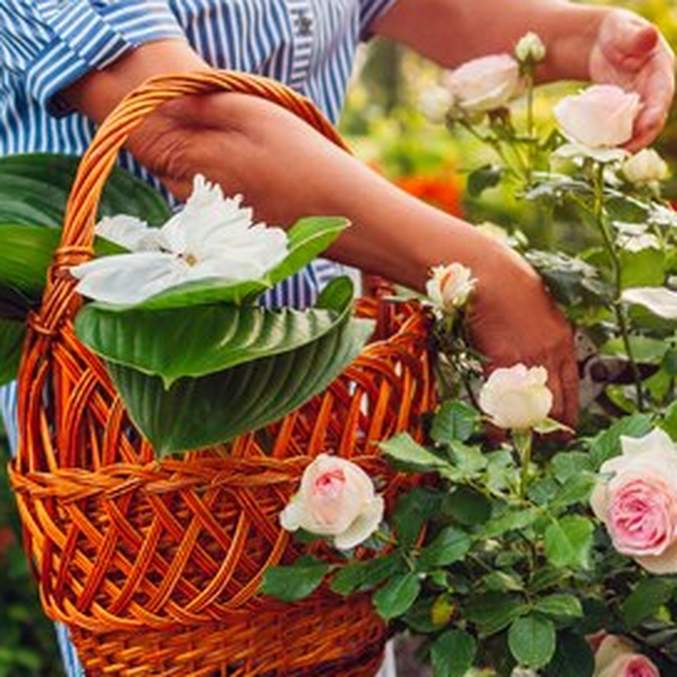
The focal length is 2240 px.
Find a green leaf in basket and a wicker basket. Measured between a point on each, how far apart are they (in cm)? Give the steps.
Green leaf in basket: at (210, 334), depth ≈ 138.0 cm
Wicker basket: at (200, 506), depth ≈ 143.2 cm
Gap in the image plane ≈ 11.1 cm
Depth gap = 143.2 - 138.0 = 5.2 cm
Distance = √(gap in the image plane² + depth gap²) = √(11.1² + 5.2²) = 12.3 cm
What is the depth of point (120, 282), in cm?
136.7
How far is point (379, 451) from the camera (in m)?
1.497
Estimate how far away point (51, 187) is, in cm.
157.0
